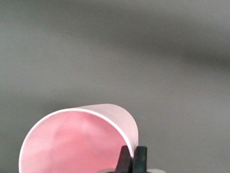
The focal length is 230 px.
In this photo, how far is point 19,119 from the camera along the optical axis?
595mm

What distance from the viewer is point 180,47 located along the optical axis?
1.676 feet

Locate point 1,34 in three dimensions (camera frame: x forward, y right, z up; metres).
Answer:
(0.597, -0.273, 0.127)

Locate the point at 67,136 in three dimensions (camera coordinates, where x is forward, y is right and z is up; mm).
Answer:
(204, -40, -42)

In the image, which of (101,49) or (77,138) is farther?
(101,49)

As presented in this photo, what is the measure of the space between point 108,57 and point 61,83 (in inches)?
5.12

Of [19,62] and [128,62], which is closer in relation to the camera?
[128,62]

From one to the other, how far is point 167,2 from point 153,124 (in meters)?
0.28

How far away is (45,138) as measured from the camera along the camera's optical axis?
17.8 centimetres

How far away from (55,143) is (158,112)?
0.37m

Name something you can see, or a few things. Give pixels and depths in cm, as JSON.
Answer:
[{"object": "cup", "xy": [71, 147], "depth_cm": 20.6}]

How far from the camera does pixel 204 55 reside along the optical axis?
501mm

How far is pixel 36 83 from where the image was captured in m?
0.58

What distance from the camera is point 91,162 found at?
21.8 centimetres

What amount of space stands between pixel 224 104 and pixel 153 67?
0.18 meters

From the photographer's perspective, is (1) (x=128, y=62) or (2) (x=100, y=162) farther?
(1) (x=128, y=62)

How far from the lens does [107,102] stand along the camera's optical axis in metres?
0.55

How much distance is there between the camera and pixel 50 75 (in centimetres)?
57.5
